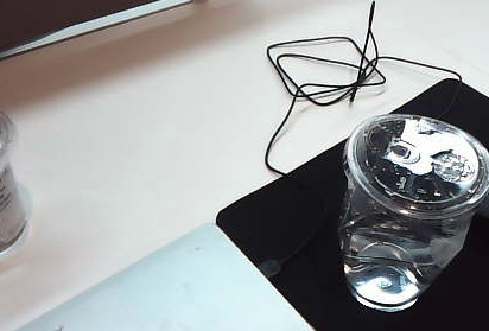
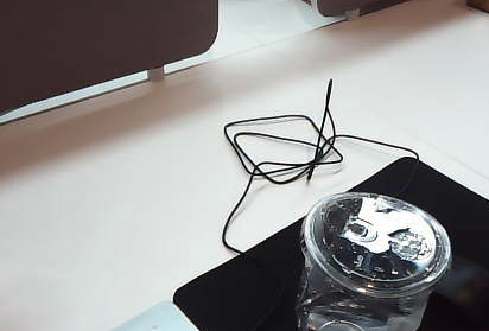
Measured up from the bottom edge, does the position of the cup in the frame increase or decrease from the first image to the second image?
Decrease
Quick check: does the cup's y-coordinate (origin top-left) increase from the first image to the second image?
Yes
